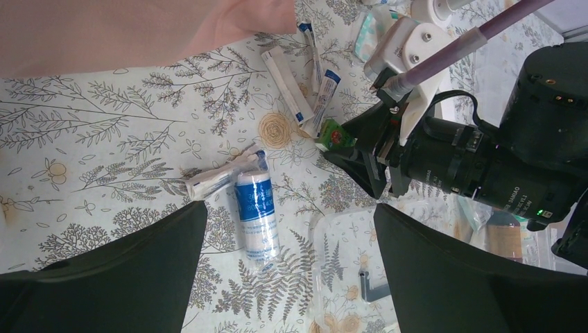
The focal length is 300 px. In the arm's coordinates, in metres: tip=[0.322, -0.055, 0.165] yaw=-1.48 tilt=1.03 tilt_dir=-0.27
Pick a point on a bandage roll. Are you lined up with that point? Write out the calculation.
Bandage roll: pixel (254, 193)
Where the gripper would land if lowered straight down: (211, 197)
Gap right in the picture ~ 0.032 m
Gap up in the picture ~ 0.004 m
Picture right, in the arm's axes = (cos(yaw), sin(yaw)) = (cos(-1.48), sin(-1.48)) = (0.091, -0.996)
Picture up, in the arm's axes = (-sin(yaw), cos(yaw)) = (0.996, 0.091)
Move = gap right * picture right + gap up * picture up = 0.032 * (0.091, -0.996) + 0.004 * (0.996, 0.091) = (0.007, -0.032) m
New position = tip + move = (0.322, -0.055) + (0.007, -0.032) = (0.329, -0.087) m
Distance to move = sqrt(0.007**2 + (-0.032)**2) = 0.033 m
Lined up (within 0.02 m)? 0.033 >= 0.02, so no
